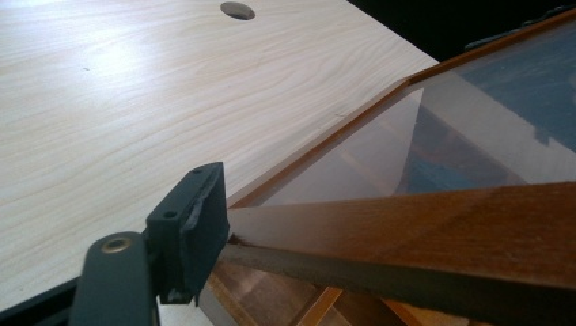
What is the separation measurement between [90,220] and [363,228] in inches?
7.65

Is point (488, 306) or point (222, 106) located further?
point (222, 106)

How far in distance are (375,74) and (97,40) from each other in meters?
0.342

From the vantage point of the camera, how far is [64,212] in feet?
0.627

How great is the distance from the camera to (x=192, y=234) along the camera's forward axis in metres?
0.072

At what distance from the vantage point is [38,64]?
0.856ft

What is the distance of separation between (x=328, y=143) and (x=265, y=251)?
0.518ft

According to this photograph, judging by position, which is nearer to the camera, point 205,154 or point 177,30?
point 205,154

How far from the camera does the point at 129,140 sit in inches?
9.40

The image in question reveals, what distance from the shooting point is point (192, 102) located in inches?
11.17

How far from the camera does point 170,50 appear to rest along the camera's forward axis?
32.4cm

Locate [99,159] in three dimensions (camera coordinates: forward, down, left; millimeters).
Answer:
(221, -3, 142)

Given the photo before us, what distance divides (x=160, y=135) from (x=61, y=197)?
0.276 ft

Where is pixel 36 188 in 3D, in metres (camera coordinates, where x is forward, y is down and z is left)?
(0.196, 0.017, 0.169)

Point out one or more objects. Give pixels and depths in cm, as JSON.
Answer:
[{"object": "glazed lid", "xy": [435, 224], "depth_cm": 5.5}]

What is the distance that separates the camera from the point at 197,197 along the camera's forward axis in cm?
8.2

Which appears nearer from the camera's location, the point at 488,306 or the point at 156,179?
the point at 488,306

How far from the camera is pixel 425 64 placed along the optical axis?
487 millimetres
